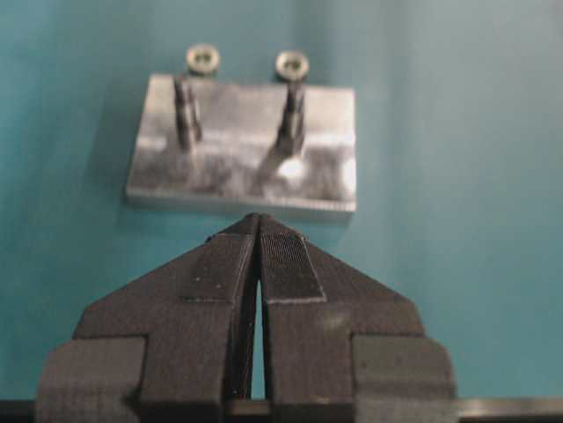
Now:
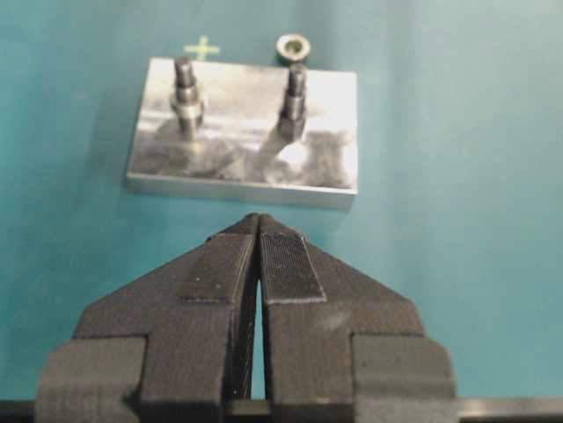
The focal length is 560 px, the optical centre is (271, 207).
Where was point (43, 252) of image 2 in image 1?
[41, 266]
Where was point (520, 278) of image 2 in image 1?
[517, 294]
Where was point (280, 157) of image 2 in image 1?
[279, 172]
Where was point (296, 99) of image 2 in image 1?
[295, 115]
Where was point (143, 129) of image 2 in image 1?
[143, 145]
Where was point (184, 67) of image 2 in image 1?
[183, 84]
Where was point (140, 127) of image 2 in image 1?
[139, 142]
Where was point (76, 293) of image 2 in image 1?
[75, 308]
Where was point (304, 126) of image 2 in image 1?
[303, 142]
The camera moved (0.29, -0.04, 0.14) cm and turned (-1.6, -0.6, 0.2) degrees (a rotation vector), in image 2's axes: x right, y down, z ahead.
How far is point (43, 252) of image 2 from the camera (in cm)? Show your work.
Match in image 1: (41, 266)
Lens distortion: small
Corrected for the turn = (41, 266) rotated by (1.6, 0.6, -0.2) degrees = (49, 251)
Parallax in x = 49 - 43 = 6 px, too small to triangulate
Depth ≈ 31.6 cm
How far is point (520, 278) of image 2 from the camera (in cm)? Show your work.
Match in image 1: (517, 294)
Lens distortion: small
Corrected for the turn = (517, 294) rotated by (1.6, 0.6, -0.2) degrees = (523, 278)
Parallax in x = 523 - 520 = 3 px, too small to triangulate
Depth ≈ 31.9 cm
